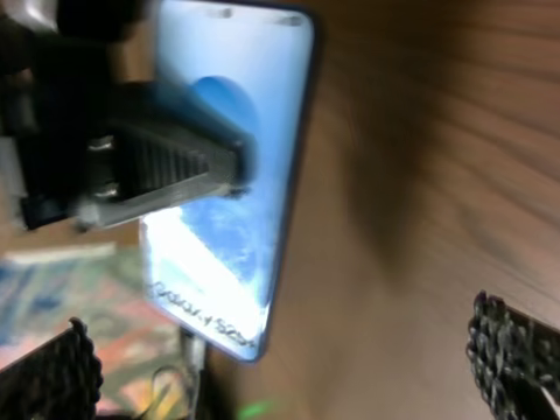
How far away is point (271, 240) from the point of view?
0.16 metres

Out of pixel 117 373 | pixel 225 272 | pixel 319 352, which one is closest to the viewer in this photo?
pixel 225 272

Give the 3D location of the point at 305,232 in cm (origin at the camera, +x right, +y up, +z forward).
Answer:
(1.8, -1.6, 26.9)

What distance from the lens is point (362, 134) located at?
0.21m

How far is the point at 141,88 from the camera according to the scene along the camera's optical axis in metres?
0.17

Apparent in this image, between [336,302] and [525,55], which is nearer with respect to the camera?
[525,55]

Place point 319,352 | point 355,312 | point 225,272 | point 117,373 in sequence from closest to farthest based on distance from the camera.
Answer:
point 225,272
point 355,312
point 319,352
point 117,373

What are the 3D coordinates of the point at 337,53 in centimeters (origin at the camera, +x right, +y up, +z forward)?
(3.3, 9.1, 22.0)

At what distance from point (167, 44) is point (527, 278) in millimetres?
160

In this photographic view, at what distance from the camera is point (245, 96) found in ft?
0.46

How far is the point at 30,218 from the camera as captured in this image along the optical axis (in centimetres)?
16.6

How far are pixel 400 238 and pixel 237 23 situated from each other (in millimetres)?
121

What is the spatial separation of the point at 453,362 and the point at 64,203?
191 millimetres

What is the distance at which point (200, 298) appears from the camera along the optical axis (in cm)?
19.2

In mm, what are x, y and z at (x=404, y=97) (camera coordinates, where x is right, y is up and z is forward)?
(58, 52, 177)

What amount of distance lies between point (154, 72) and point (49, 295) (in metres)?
0.94

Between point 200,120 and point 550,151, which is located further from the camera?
point 200,120

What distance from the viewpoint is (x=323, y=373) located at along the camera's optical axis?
0.26m

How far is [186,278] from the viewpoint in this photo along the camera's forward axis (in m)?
0.19

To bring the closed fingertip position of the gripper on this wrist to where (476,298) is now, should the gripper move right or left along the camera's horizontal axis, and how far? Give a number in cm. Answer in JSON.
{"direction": "right", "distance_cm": 8.0}

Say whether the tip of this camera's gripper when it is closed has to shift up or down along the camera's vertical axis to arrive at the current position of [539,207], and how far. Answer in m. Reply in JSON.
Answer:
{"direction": "up", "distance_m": 0.035}

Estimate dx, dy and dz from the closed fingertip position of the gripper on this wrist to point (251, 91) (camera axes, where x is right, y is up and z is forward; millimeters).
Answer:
(-8, 78, 43)

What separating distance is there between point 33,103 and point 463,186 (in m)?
0.18

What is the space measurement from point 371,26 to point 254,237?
4.91 inches

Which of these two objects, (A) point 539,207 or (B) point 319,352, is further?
(B) point 319,352

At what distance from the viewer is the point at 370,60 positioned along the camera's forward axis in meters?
0.20

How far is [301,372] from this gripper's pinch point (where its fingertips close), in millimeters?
215
